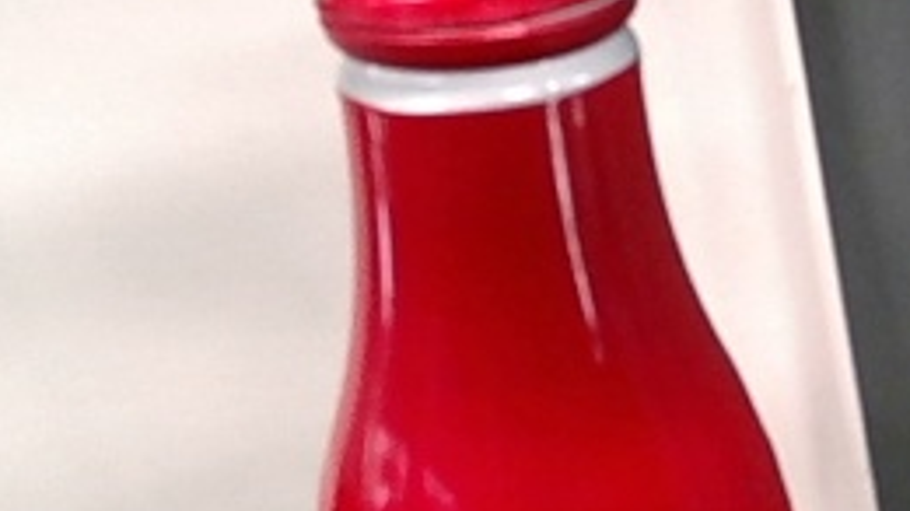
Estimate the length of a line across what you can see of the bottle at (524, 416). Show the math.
Actual size ≈ 3.6 cm
Edge pixels: (337, 425), (750, 406)
Size in pixels = √((750 - 337)² + (425 - 406)²) = 413 px
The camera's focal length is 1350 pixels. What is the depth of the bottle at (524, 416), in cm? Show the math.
Depth = focal length · actual size / size in pixels = 1350 · 3.6 / 413 = 11.8 cm
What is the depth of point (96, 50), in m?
0.266
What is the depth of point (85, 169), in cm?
27.1
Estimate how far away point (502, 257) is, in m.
0.106
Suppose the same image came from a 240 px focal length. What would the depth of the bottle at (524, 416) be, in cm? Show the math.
Depth = focal length · actual size / size in pixels = 240 · 3.6 / 413 = 2.1 cm
